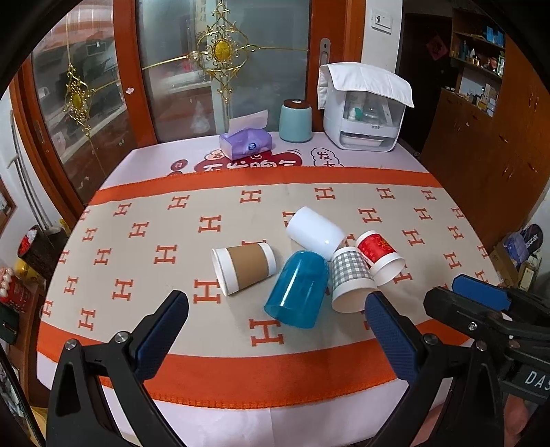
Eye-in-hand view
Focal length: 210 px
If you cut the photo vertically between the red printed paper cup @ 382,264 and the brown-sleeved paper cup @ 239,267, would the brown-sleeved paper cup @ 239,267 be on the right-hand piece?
No.
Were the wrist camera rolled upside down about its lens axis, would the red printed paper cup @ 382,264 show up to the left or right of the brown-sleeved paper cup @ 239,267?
Left.
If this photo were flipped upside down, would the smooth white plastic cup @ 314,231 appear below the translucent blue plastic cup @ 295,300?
Yes.
